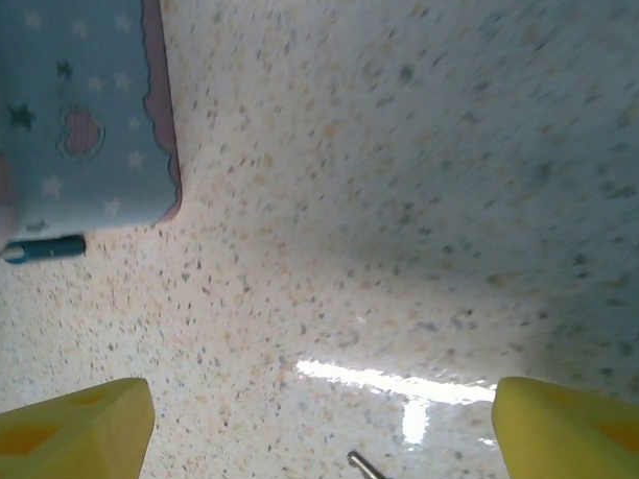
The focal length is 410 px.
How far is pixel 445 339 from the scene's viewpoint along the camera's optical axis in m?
0.112

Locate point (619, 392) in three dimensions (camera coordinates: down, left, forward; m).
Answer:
(0.035, -0.069, 0.092)

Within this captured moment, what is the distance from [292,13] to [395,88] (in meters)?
0.041

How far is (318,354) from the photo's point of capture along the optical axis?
0.134 m

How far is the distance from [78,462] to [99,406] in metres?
0.011

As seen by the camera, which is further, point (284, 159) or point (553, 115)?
point (284, 159)

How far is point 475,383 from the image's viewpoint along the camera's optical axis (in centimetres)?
10.9

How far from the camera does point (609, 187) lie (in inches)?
3.50

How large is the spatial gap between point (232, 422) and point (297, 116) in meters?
0.118

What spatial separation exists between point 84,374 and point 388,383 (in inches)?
6.89

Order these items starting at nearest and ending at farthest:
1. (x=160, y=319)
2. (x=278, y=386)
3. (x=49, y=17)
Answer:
(x=49, y=17) → (x=278, y=386) → (x=160, y=319)

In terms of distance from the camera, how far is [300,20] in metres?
0.122

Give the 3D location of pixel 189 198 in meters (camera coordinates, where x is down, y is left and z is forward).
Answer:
(-0.015, 0.049, 0.155)

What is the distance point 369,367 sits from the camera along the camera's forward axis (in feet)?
0.409

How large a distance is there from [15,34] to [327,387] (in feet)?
0.441

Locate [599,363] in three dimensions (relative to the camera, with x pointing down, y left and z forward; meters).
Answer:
(0.029, -0.065, 0.094)

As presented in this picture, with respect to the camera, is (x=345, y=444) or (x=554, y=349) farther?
(x=345, y=444)

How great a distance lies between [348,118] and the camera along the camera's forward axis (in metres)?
0.118

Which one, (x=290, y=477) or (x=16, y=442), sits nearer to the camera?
(x=16, y=442)

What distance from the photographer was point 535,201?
0.317 ft

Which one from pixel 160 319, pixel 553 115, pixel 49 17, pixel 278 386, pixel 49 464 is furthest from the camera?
pixel 160 319

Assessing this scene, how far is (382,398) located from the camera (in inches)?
4.87

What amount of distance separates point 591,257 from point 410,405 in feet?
0.206
